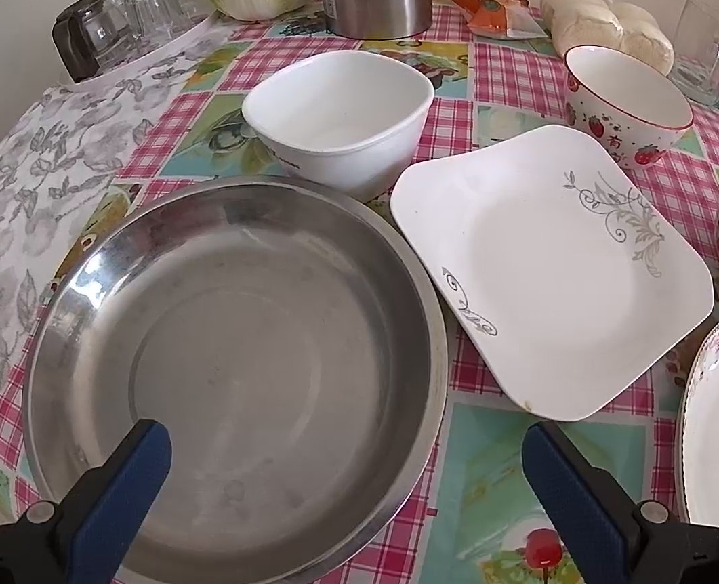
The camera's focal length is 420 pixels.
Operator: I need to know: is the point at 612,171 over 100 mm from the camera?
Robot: yes
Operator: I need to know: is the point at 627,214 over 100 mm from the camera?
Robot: yes
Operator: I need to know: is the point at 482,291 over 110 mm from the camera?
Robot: yes
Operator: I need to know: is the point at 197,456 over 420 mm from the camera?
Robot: no
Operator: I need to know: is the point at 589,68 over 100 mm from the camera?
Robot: yes
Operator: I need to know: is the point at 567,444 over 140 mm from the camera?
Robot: no
